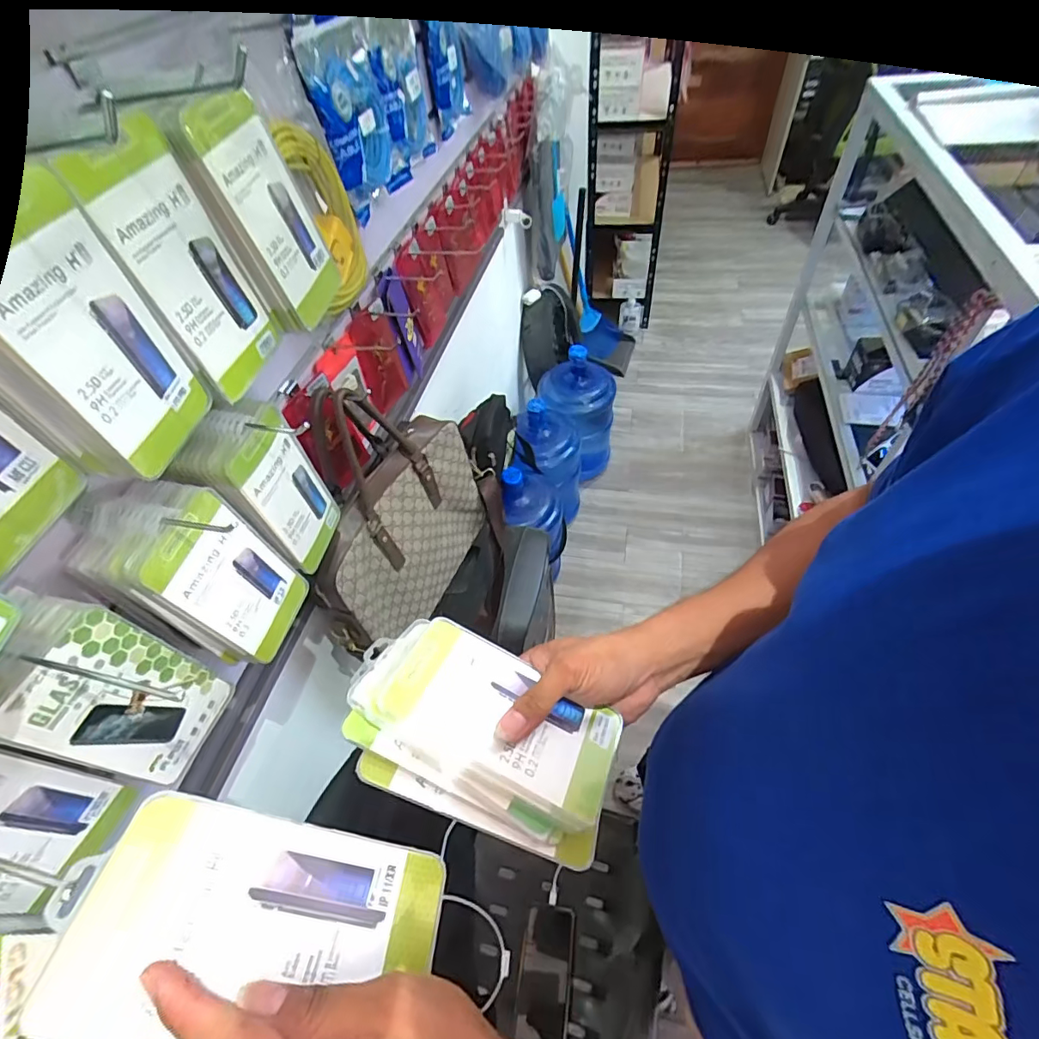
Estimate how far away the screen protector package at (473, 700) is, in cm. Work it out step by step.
Opposite edges: (387, 676), (604, 793)
Real span: about 17.8 cm
Apparent span = sqrt((604 - 387)^2 + (793 - 676)^2) = 247 px
Focal length: about 500 px
Distance = focal length * real span / apparent span = 500 * 17.8 / 247 = 36.0 cm
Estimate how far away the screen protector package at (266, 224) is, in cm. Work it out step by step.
Opposite edges: (197, 99), (317, 327)
Real span: about 21.7 cm
Apparent span = sqrt((317 - 197)^2 + (327 - 99)^2) = 258 px
Distance = focal length * real span / apparent span = 500 * 21.7 / 258 = 42.1 cm
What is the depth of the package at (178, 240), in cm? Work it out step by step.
Opposite edges: (69, 150), (244, 396)
Real span: about 22.3 cm
Apparent span = sqrt((244 - 69)^2 + (396 - 150)^2) = 302 px
Distance = focal length * real span / apparent span = 500 * 22.3 / 302 = 36.9 cm
